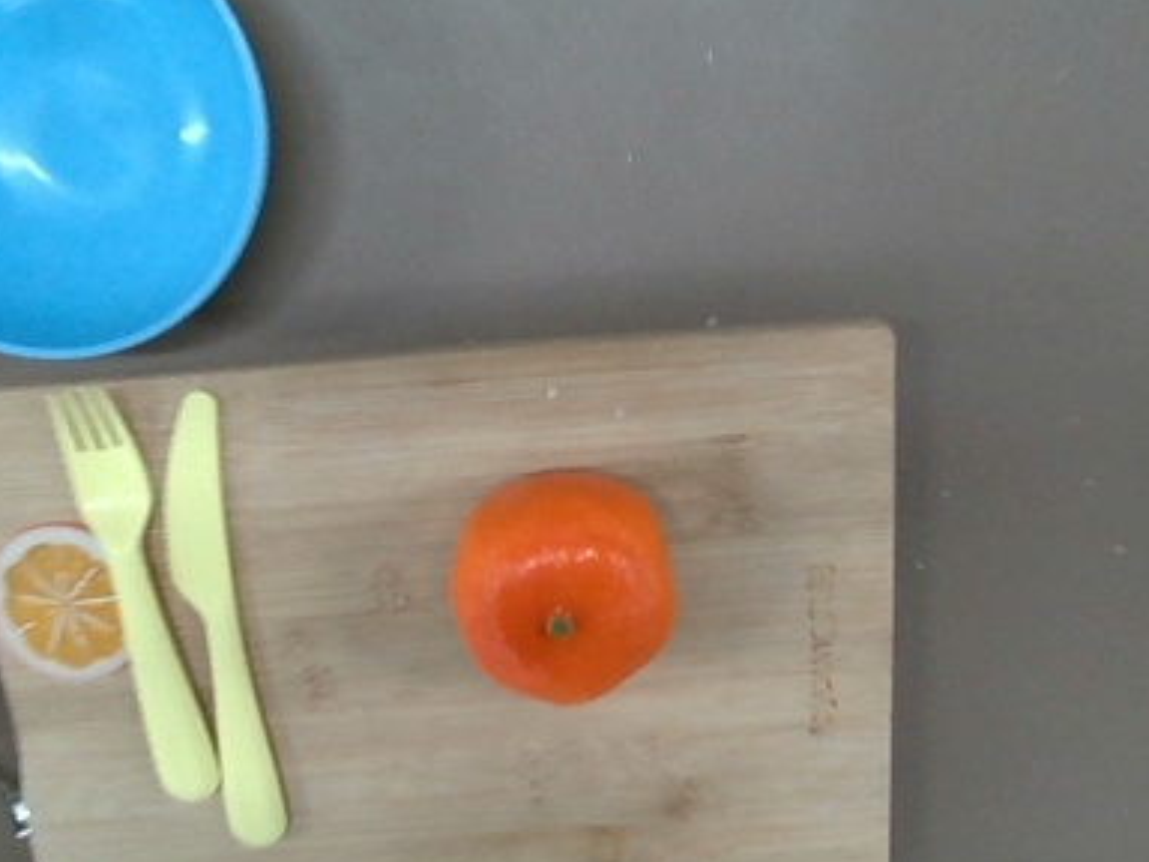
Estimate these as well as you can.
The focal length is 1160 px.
- Depth estimate for the cutting board seen at (710, 800), please. Tell me briefly.
- It's about 17.3 inches away.
- Verify: width of the orange seen at (564, 570) > 5 inches?
- No
- Camera-to-orange seen at (564, 570) range? Tell me briefly.
- 13.9 inches or so.
